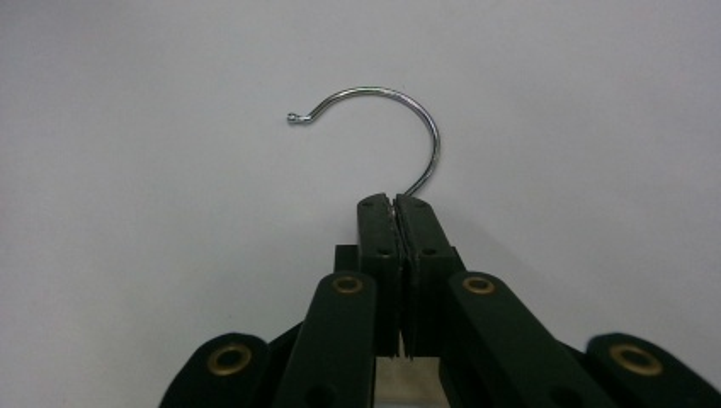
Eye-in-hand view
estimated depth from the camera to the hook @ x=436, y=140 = 12.2 centimetres.
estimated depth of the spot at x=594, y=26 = 14.1 centimetres.
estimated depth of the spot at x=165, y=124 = 13.1 centimetres.
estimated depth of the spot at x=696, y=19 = 13.9 centimetres.
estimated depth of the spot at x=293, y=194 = 11.7 centimetres.
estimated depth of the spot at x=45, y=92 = 14.0 centimetres.
